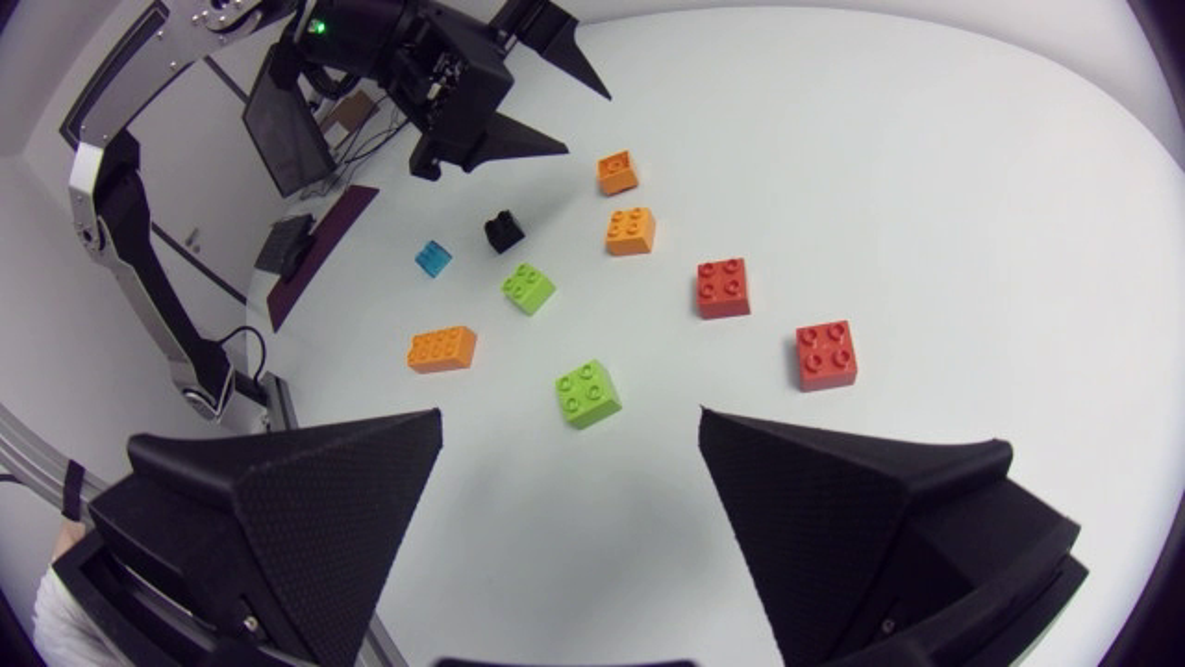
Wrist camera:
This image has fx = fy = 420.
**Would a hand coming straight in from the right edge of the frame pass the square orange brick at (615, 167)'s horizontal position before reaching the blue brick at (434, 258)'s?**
yes

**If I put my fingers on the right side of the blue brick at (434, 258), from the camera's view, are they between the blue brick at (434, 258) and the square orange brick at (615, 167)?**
yes

